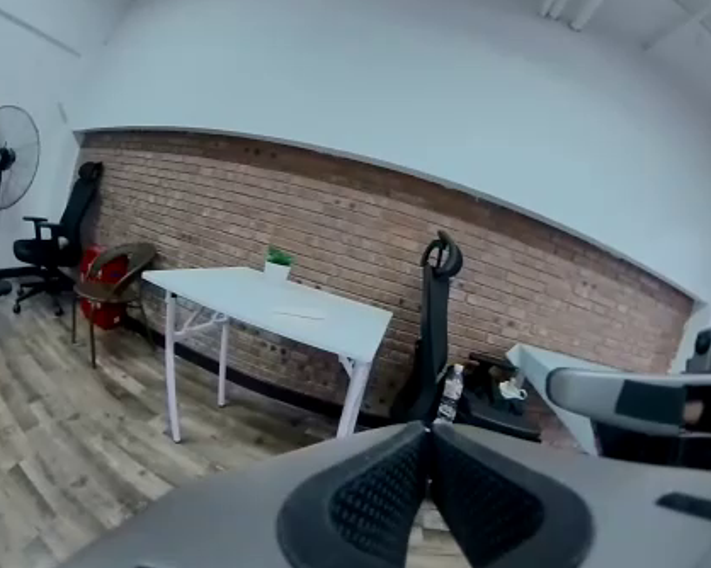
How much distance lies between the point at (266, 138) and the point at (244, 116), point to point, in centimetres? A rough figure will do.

21 cm

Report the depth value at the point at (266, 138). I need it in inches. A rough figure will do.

53 in

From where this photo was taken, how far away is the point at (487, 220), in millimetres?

1233 mm

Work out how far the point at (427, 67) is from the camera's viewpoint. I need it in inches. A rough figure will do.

44 in

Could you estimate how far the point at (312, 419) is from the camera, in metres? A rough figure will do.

1.48 m

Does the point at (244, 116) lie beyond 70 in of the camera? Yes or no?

No

